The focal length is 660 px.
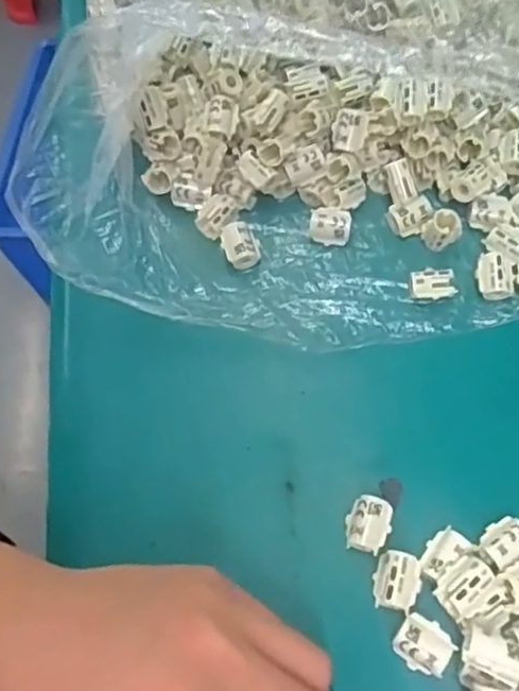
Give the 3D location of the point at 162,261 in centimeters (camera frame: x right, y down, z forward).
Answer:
(-4.7, -4.3, 33.5)

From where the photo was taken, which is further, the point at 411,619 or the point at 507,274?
the point at 507,274

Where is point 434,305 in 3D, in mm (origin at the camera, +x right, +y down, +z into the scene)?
(90, -21, 328)

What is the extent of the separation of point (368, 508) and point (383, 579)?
0.028 metres

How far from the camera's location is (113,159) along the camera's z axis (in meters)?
0.314

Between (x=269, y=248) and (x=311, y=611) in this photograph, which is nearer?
(x=311, y=611)

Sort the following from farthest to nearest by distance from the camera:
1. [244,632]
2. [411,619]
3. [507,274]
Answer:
1. [507,274]
2. [411,619]
3. [244,632]

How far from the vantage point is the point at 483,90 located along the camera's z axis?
342mm

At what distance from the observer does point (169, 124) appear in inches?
13.86

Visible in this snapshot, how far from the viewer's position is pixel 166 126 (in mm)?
348

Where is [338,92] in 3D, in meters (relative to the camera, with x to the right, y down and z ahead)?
(0.043, -0.137, 0.344)

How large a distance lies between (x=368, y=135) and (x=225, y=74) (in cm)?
8.2

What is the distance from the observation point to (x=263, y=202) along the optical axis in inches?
14.31

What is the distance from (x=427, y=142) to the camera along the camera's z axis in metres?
0.334

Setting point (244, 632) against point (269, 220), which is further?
point (269, 220)

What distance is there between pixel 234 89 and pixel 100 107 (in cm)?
8.3

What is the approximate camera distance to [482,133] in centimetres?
35.2

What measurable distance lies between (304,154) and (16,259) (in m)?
0.769

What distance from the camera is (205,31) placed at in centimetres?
26.4

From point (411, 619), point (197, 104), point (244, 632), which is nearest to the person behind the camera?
point (244, 632)

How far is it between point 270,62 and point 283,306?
138 mm

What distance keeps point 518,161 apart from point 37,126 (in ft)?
0.785

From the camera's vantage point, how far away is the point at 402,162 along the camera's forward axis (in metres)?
0.335
